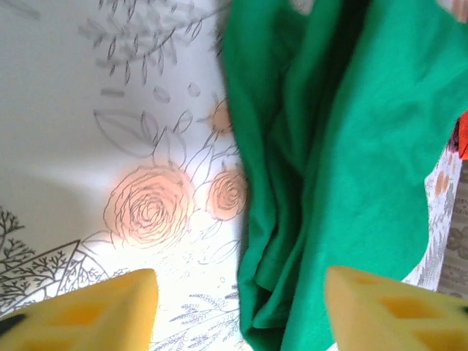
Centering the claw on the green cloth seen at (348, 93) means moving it 4.4 centimeters to the right and 5.2 centimeters up.
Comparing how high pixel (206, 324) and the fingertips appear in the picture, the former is lower.
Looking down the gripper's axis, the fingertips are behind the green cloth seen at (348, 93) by 5.0 centimeters.
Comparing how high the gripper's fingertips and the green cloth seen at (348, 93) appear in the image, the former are lower.
